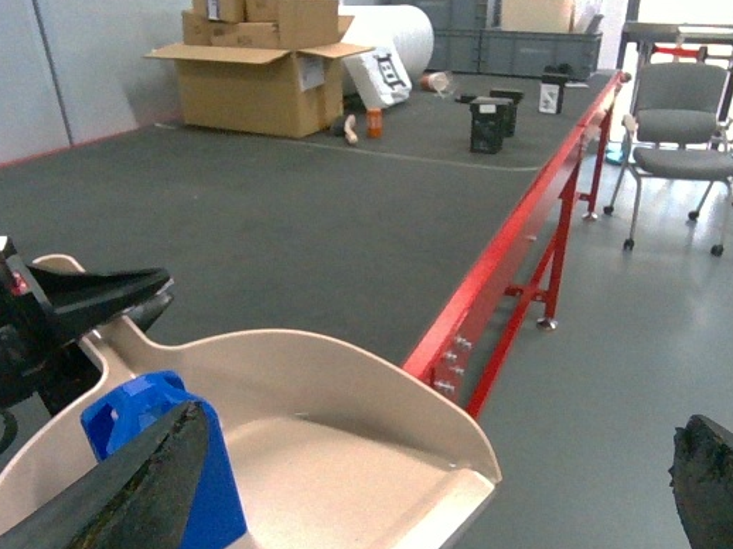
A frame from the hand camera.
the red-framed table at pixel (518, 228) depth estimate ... 101.4 cm
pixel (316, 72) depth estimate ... 167.2 cm
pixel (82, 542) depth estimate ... 6.6 cm
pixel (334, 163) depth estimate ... 143.8 cm
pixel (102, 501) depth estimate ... 7.2 cm
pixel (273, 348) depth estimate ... 33.4 cm
